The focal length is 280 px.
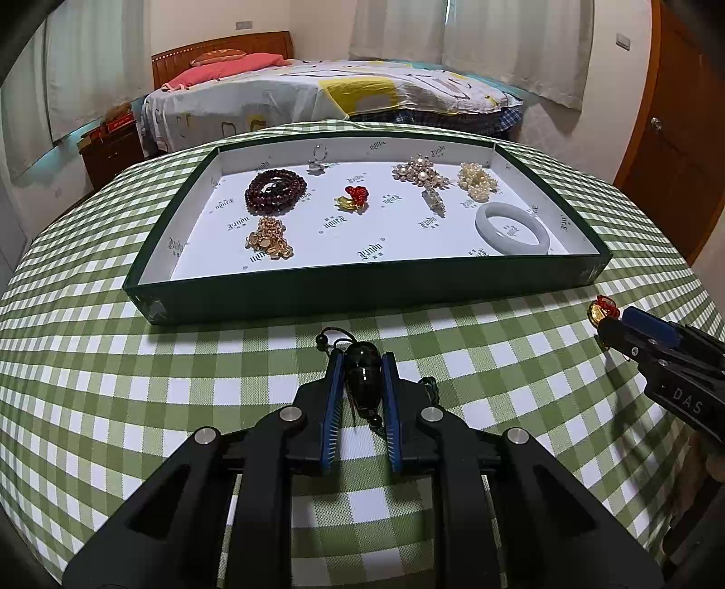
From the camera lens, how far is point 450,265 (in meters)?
0.130

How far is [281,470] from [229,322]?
104 mm

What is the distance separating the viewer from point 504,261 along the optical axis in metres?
0.133

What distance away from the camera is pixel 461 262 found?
0.129 meters

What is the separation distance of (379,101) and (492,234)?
500mm

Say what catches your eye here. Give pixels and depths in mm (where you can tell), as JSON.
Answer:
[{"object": "black cord", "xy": [338, 338]}, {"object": "green tray", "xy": [363, 290], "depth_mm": 135}, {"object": "checked tablecloth", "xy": [136, 385], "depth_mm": 108}, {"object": "pale bangle", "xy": [512, 226]}, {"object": "gold beads", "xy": [268, 238], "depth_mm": 177}, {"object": "dark pendant", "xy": [363, 376], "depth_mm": 109}]

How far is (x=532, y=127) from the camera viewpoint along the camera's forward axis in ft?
3.966

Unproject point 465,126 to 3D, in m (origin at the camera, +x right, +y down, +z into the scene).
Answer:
(0.384, -0.619, 0.861)

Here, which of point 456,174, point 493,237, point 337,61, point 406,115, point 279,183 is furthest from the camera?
point 337,61

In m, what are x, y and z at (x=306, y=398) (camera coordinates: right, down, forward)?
(-0.019, 0.035, 0.087)

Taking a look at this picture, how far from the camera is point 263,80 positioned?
48.1 centimetres

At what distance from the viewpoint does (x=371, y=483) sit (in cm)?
9.3

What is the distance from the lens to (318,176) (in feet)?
0.825

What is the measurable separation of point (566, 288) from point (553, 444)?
120mm

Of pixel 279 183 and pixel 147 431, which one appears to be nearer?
pixel 147 431

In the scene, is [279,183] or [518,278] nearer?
[518,278]

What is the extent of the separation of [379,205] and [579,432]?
0.703 feet

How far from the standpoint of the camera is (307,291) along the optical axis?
0.426ft
